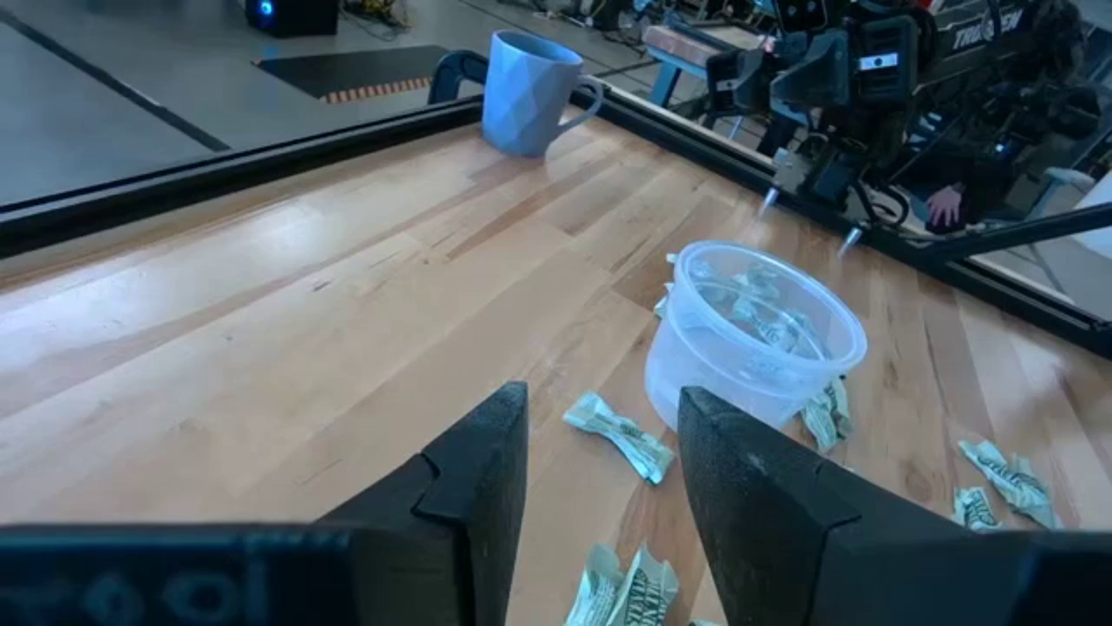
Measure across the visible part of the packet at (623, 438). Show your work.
Actual size ≈ 6.0 cm
Endpoints: (575, 404), (667, 470)
Size in pixels = √((667 − 575)² + (470 − 404)²) = 113 px
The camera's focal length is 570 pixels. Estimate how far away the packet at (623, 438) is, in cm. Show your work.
Depth = focal length × actual size / size in pixels = 570 × 6.0 / 113 = 30.3 cm
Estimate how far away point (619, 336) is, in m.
0.380
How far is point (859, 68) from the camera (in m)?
0.484
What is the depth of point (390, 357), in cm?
30.3
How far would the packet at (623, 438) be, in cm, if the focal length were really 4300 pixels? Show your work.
Depth = focal length × actual size / size in pixels = 4300 × 6.0 / 113 = 228.3 cm
